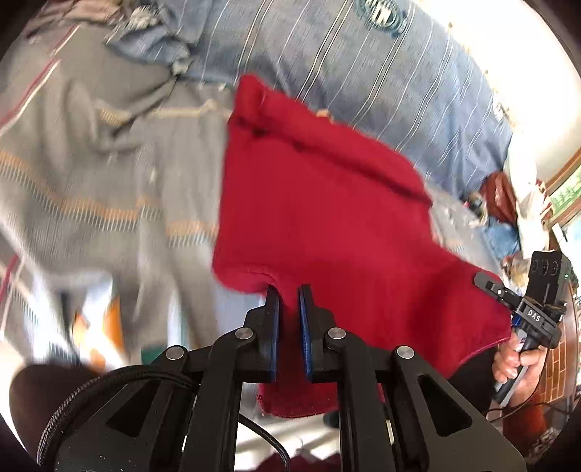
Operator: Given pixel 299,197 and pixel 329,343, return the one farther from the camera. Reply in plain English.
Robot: My answer is pixel 299,197.
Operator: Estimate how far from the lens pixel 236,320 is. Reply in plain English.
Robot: The depth is 16.6 cm.
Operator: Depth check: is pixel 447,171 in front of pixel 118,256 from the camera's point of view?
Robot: No.
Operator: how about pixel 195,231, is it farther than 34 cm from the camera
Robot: No.
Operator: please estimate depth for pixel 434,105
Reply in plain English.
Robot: Somewhere near 42.4 cm.
